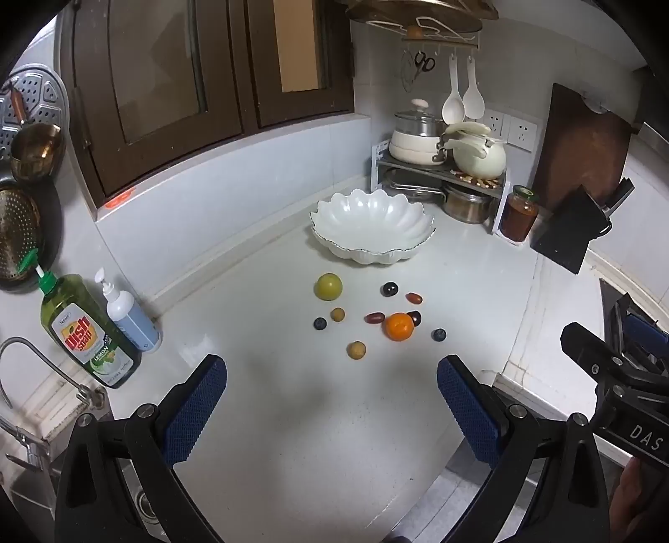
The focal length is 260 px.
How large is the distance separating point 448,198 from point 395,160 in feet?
0.61

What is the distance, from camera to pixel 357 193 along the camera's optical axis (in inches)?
25.67

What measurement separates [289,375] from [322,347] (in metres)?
0.07

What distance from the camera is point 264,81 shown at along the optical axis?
1.456ft

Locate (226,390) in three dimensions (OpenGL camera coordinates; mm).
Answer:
(-162, -165, -346)

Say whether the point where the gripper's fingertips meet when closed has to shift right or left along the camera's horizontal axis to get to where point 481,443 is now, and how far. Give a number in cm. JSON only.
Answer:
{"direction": "right", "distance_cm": 5.1}

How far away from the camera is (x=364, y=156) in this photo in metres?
0.74

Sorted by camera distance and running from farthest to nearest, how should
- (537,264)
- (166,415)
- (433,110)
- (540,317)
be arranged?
(433,110)
(537,264)
(540,317)
(166,415)

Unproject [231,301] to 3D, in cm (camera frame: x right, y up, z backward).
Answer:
(-19.7, -3.7, -48.0)

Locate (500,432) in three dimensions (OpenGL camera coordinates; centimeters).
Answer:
(5.3, -4.7, -5.7)

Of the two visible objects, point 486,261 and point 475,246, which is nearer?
point 486,261

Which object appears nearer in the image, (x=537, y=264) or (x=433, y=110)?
(x=537, y=264)

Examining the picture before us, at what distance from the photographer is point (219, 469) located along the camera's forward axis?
25.6 centimetres

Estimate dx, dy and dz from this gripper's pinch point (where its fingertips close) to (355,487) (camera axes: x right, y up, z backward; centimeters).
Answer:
(2.9, -22.0, -11.4)

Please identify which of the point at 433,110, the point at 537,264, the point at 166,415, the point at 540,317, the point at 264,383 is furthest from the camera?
the point at 433,110

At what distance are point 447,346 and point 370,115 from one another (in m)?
0.69

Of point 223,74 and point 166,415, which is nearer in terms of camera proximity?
point 166,415

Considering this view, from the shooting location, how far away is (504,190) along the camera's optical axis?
19.59 inches

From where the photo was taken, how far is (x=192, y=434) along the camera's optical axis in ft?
0.23

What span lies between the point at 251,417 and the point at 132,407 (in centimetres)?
23.5

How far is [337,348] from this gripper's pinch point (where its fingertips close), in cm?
27.7

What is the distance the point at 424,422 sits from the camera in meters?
0.30

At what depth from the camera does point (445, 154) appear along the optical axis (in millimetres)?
619

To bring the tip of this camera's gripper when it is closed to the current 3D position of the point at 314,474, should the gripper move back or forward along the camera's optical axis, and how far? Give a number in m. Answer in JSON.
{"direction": "forward", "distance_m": 0.129}

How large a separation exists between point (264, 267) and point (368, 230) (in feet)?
0.87

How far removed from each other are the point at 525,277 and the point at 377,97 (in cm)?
66.6

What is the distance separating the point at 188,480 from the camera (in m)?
0.24
